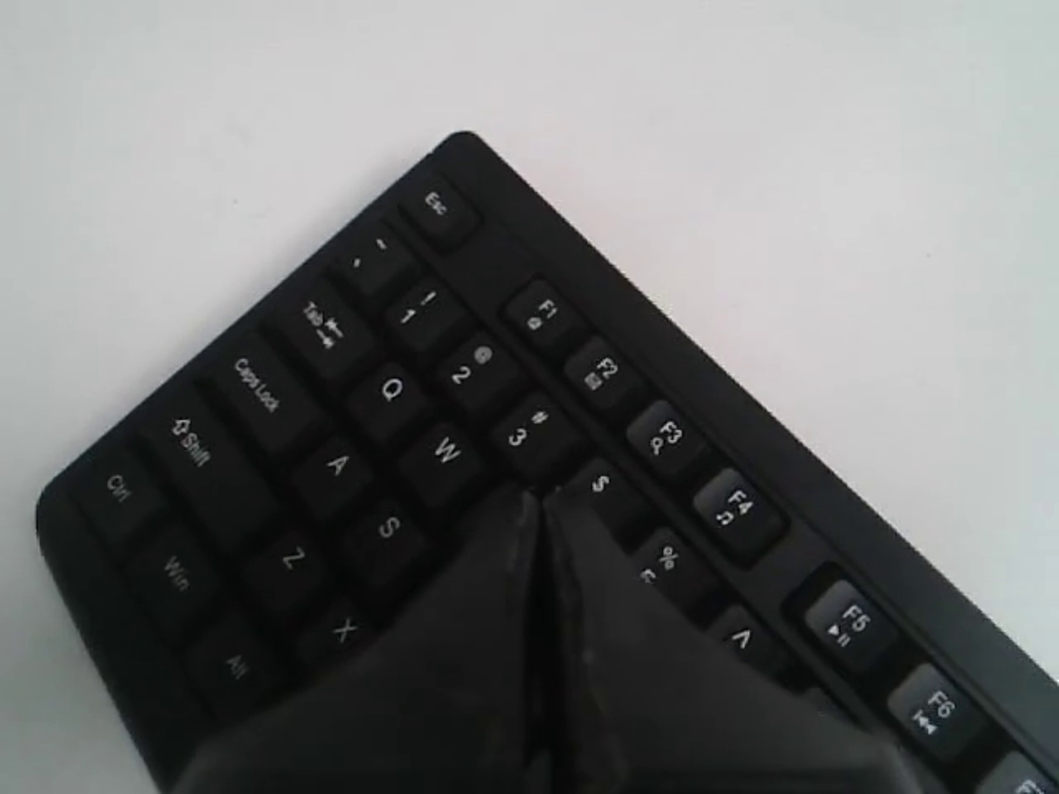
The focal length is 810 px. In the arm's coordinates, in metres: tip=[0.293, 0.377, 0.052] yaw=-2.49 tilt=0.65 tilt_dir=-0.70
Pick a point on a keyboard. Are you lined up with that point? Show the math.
Keyboard: pixel (457, 351)
Where the gripper would land if it went straight down: (576, 593)
Offset right in the image ≈ -0.024 m
Offset up in the image ≈ 0.051 m
Image right, in the arm's axes = (cos(yaw), sin(yaw)) = (cos(-2.49), sin(-2.49)) = (-0.795, -0.606)
Image up, in the arm's axes = (-sin(yaw), cos(yaw)) = (0.606, -0.795)
Move = offset right * image right + offset up * image up = -0.024 * (-0.795, -0.606) + 0.051 * (0.606, -0.795) = (0.050, -0.026) m
Target = tip + move = (0.293, 0.377) + (0.050, -0.026) = (0.343, 0.351) m
Length of the move = sqrt(0.050^2 + (-0.026)^2) = 0.056 m
Lined up (within 0.02 m)? 0.056 >= 0.02, so no
